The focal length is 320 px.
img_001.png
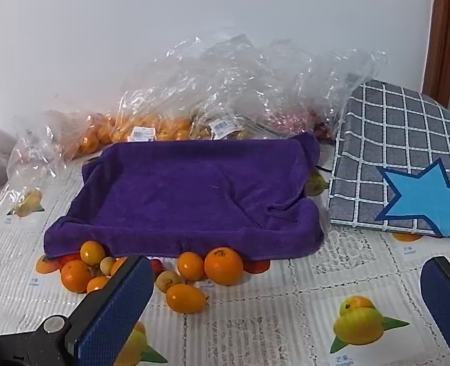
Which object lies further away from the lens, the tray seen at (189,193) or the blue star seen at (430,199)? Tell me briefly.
My answer is the tray.

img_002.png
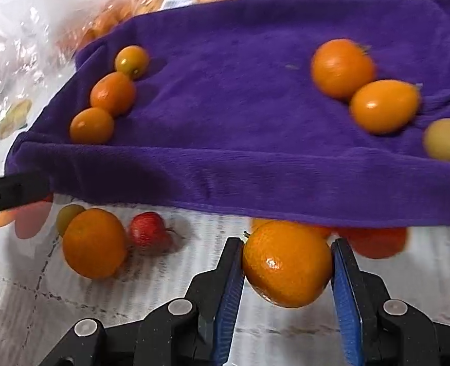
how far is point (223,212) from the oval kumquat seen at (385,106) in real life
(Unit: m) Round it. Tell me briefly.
~0.11 m

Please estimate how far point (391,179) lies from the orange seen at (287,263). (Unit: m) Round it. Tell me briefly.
I get 0.06 m.

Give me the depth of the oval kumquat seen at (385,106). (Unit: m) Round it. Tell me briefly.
It's 0.16 m away.

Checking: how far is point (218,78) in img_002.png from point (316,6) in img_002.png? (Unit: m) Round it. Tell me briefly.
Best guess: 0.12 m.

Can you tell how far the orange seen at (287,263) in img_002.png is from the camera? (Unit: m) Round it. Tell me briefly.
0.10 m from the camera.

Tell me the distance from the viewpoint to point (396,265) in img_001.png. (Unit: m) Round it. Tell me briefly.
0.33 m, roughly.

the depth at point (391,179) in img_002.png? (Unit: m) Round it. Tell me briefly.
Close to 0.12 m.

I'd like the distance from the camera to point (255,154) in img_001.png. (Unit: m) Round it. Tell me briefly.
0.51 m, roughly.

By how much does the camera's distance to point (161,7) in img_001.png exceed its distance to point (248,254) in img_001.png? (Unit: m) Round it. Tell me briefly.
0.19 m farther.

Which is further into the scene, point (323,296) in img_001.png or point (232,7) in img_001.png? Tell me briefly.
I'd go with point (232,7) in img_001.png.

